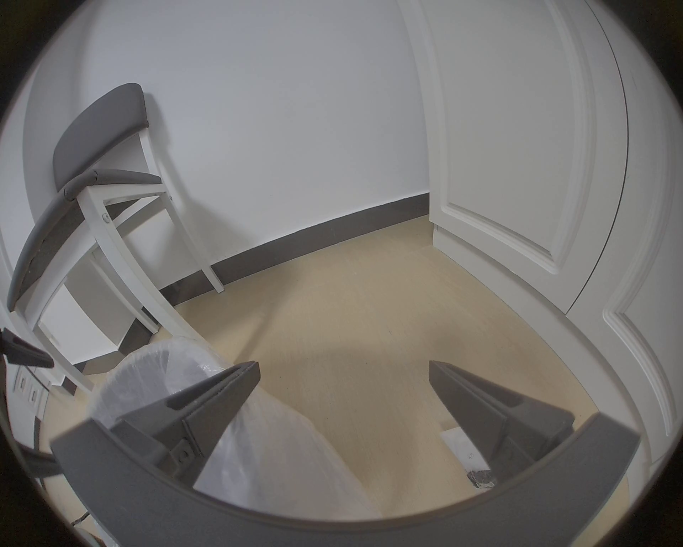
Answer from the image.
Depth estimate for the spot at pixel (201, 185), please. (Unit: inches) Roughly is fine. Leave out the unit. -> 17
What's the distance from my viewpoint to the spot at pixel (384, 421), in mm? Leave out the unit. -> 229
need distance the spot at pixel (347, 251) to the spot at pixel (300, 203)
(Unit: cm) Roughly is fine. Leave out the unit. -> 22
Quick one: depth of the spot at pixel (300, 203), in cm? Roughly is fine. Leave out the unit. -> 57
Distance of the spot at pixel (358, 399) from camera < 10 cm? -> No.
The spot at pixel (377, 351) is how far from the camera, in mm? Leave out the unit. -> 327
